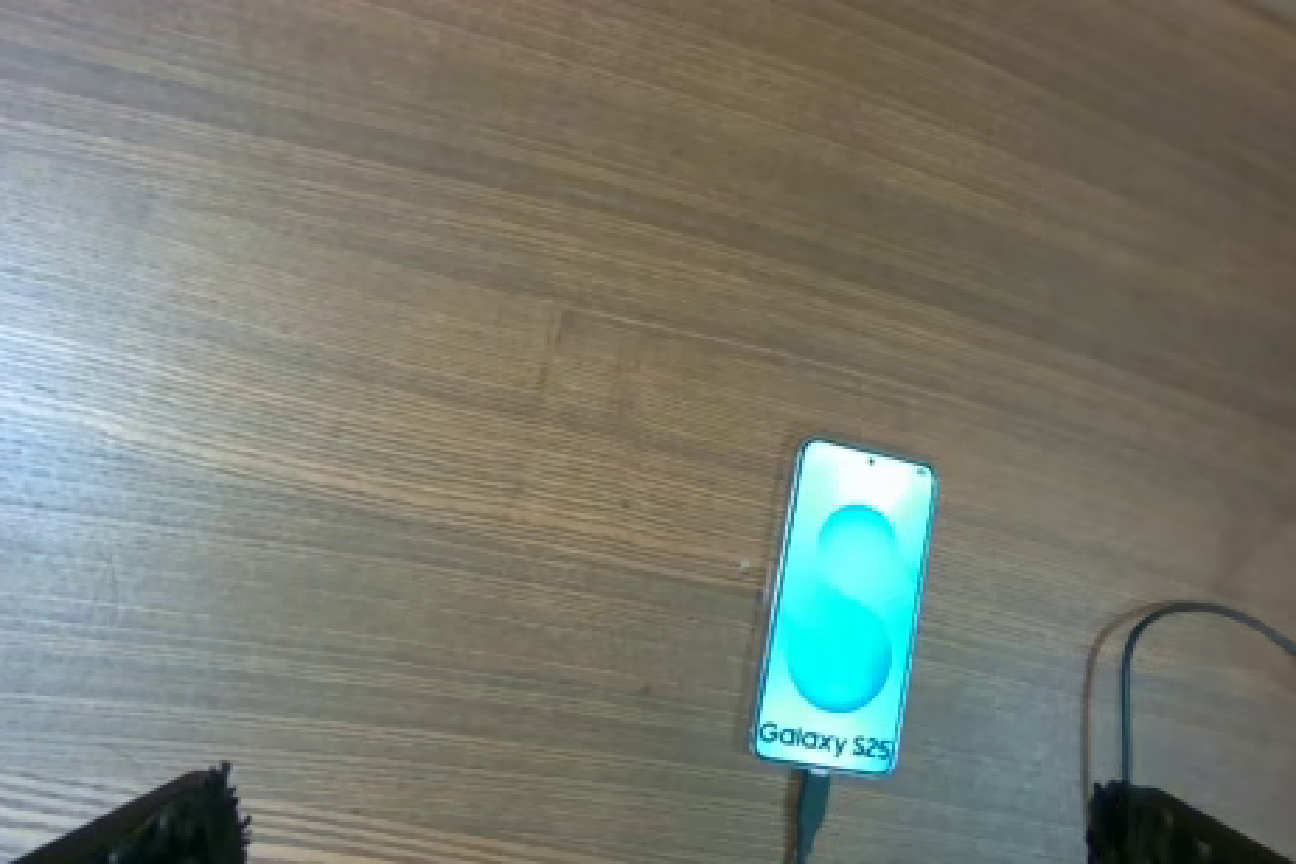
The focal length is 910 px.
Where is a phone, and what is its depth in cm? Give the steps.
Position in the image: (845, 590)
Edges: (821, 766), (867, 449)
Size in pixels = √((867 − 821)² + (766 − 449)²) = 320 px
Actual size ≈ 14.5 cm
Depth = focal length × actual size ÷ size in pixels = 910 × 14.5 ÷ 320 = 41.2 cm
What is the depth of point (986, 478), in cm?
44.9
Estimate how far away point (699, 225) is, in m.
0.417
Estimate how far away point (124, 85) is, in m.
0.354
